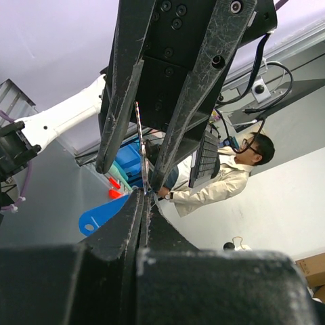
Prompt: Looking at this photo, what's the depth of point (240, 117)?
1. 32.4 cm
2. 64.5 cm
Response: 2

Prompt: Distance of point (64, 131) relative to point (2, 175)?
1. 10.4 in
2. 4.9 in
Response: 2

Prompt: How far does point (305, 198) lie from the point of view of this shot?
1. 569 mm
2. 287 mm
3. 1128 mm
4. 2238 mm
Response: 4

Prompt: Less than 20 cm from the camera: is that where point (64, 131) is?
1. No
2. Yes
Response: 1

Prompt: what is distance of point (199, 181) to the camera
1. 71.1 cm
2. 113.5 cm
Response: 1

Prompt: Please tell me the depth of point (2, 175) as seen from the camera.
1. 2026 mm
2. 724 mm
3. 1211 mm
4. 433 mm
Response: 4

